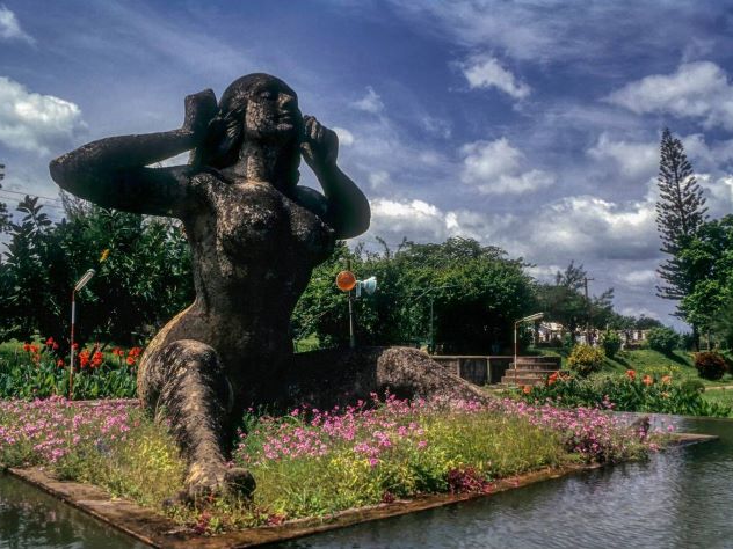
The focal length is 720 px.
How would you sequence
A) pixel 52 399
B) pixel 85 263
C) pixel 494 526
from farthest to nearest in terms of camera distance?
pixel 85 263 > pixel 52 399 > pixel 494 526

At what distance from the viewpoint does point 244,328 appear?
5343mm

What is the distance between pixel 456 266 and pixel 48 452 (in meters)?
40.0

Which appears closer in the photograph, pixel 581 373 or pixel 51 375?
pixel 51 375

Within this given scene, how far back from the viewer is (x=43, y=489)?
177 inches

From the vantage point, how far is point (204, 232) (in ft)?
17.7

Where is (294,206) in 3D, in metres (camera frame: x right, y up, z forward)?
(-0.57, 0.53, 5.66)

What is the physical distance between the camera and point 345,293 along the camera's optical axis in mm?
27768

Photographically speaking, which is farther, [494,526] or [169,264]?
[169,264]

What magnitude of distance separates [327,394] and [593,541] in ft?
9.55

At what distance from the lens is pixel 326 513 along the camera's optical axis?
352 centimetres

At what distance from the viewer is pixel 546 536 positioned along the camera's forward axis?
3148 millimetres

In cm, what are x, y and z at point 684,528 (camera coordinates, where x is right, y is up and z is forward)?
(144, -115, 325)

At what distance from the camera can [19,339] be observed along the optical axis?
38.9ft

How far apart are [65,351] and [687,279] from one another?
49200 mm

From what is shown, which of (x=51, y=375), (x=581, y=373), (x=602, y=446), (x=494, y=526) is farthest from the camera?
(x=581, y=373)

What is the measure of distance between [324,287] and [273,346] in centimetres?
2352

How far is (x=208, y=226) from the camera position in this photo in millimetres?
5371

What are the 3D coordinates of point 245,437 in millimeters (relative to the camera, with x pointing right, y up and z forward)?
(-837, -1126, 4968)

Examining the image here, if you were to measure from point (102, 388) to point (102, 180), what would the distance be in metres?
5.83

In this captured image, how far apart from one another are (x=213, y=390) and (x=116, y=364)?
32.1ft

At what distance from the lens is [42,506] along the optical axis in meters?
4.00

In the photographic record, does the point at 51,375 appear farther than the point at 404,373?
Yes
